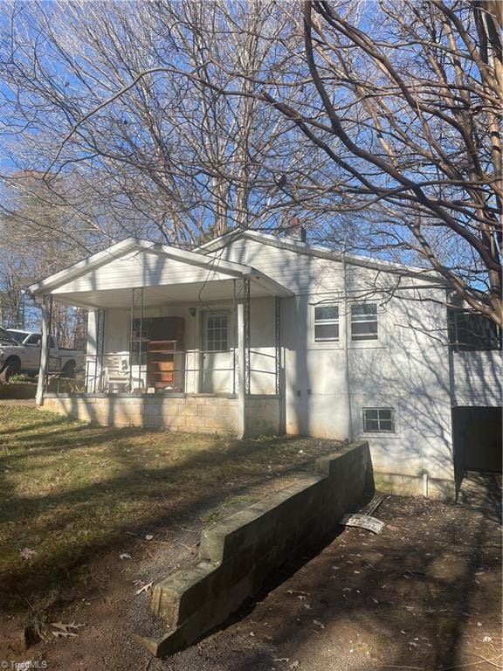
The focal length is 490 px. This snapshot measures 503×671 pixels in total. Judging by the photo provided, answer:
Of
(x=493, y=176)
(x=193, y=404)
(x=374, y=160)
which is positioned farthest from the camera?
(x=193, y=404)

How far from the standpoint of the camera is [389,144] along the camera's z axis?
5.46 m

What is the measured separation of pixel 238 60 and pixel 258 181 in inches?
88.7

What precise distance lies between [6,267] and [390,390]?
993 inches

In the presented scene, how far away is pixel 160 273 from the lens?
1049 cm

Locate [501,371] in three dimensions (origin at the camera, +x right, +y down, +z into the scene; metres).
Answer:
(5.52, 0.80, 10.72)

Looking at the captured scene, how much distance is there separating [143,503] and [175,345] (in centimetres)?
717

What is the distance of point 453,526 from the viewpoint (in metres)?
8.80

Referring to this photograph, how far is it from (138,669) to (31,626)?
73cm

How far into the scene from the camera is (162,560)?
4.12 meters

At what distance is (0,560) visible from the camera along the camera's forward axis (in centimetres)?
367

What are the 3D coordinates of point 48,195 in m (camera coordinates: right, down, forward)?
(-5.97, -4.12, 14.28)

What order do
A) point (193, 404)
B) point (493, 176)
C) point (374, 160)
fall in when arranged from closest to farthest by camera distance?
point (374, 160)
point (493, 176)
point (193, 404)

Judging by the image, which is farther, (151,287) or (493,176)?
(151,287)

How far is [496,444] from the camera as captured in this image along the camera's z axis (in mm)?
14391

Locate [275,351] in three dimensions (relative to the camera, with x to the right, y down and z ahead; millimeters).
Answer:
(573, 386, 11602)

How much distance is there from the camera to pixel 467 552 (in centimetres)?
723

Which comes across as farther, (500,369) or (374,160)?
(500,369)

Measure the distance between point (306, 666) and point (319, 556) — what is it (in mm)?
2542

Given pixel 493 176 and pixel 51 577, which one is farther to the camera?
pixel 493 176

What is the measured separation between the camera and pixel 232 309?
12008 millimetres

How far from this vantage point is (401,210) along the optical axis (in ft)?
20.8

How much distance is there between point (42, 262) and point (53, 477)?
15.5 metres
